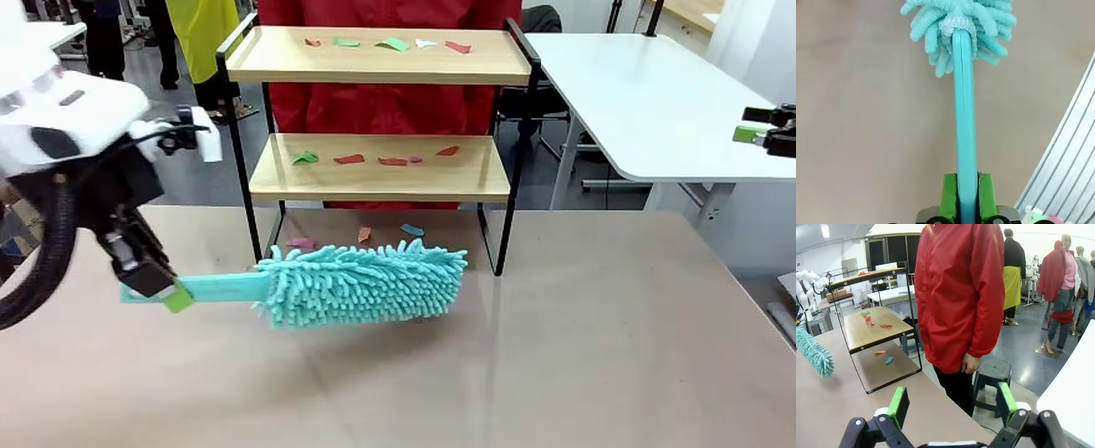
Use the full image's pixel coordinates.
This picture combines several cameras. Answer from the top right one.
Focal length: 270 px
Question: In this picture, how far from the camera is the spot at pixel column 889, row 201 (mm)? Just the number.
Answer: 356

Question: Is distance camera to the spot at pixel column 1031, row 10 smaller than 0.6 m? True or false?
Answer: True.

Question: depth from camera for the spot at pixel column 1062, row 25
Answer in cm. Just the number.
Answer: 34.0

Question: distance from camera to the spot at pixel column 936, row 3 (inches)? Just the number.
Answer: 5.1

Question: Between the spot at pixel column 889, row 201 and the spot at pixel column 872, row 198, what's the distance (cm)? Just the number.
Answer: 2.3

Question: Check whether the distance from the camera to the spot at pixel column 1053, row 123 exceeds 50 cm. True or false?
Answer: False.

